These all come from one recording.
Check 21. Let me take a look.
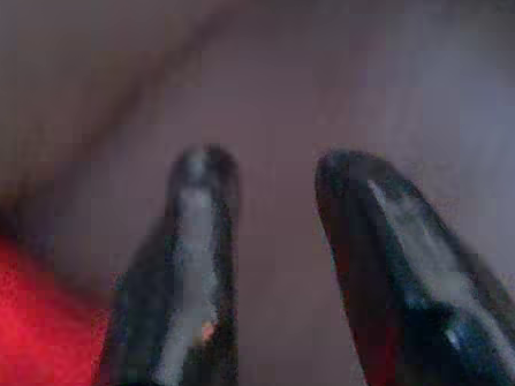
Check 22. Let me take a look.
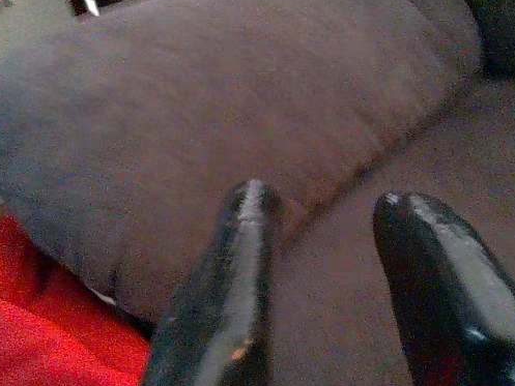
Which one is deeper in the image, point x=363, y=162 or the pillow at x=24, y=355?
point x=363, y=162
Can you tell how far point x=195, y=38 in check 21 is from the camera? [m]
0.348
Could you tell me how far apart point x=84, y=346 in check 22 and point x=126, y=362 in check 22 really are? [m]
0.028
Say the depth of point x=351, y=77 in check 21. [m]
0.340
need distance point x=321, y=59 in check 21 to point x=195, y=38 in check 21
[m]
0.096
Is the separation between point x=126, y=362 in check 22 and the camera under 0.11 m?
no
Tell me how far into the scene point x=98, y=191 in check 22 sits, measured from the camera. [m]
0.248
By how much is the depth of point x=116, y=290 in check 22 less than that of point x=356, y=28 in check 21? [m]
0.109
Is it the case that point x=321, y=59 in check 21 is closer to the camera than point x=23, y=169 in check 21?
no
